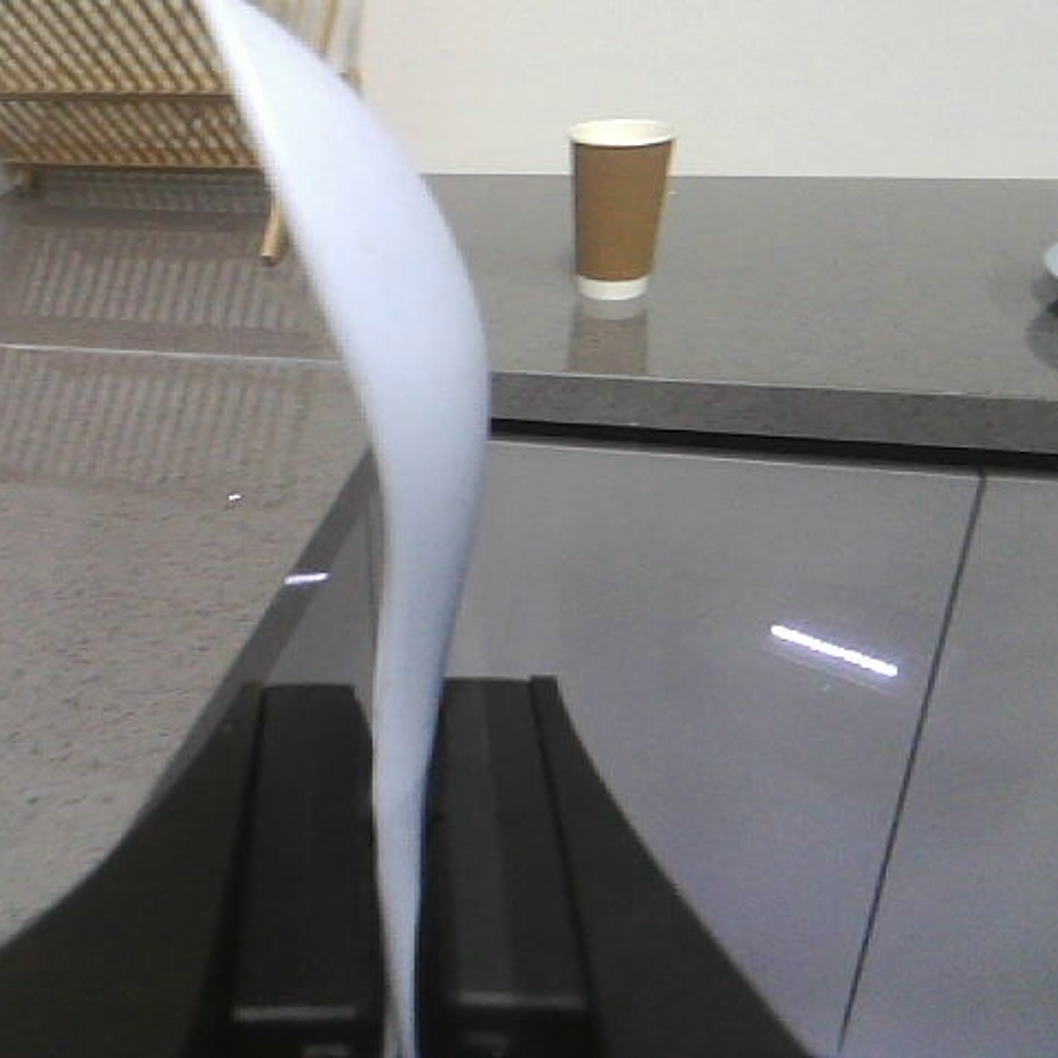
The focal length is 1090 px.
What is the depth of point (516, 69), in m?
1.278
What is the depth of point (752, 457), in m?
0.805
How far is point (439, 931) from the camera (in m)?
0.081
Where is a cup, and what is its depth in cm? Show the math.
Pixel: (624, 153)
Opposite edges: (574, 209), (660, 209)
Apparent span = 660 - 574 = 86 px
Physical span ≈ 6.9 cm
Depth = focal length * physical span / apparent span = 1090 * 6.9 / 86 = 87.5 cm
